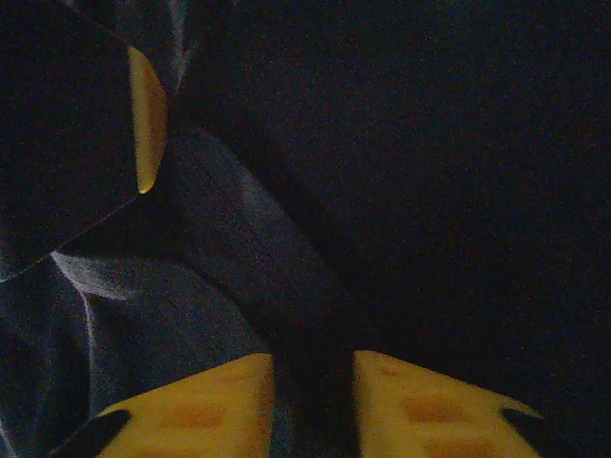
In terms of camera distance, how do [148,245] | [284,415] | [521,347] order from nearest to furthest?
[521,347] → [284,415] → [148,245]

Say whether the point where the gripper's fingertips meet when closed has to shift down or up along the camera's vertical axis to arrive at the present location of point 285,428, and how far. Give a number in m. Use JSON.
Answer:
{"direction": "down", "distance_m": 0.023}

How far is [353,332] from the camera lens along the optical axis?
103mm

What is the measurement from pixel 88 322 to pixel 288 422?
9.4 centimetres

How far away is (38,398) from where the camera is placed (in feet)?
0.536

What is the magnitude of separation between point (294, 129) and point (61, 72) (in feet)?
0.192

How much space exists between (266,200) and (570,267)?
0.262ft

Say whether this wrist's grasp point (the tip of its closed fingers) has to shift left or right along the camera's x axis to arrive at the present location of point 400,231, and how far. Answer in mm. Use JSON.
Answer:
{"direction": "right", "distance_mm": 22}

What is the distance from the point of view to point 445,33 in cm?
9.0

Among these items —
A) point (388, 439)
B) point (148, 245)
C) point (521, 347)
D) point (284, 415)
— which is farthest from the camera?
point (148, 245)

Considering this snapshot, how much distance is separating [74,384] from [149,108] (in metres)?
0.132

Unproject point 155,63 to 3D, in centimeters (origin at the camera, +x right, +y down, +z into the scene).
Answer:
(-5.6, -6.4, 14.0)

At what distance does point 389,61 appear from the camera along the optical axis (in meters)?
0.097

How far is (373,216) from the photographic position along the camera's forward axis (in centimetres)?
10.0

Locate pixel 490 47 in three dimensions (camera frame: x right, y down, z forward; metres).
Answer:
(0.042, -0.042, 0.085)

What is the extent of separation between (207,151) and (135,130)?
37mm

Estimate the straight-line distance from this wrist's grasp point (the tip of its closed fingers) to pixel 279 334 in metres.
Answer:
0.024

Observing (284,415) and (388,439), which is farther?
(284,415)

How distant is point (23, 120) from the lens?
7.2 centimetres

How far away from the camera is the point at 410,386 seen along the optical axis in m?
0.071

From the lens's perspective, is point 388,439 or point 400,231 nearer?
point 388,439

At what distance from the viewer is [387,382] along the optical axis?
0.073 m

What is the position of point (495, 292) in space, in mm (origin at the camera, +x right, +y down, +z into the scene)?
(44, 14, 86)

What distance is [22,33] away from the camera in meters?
0.069

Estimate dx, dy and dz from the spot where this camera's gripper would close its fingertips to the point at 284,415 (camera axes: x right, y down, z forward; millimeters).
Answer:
(-8, 20, 18)

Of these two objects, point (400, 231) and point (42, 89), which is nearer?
point (42, 89)

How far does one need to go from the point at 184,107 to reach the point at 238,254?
0.057m
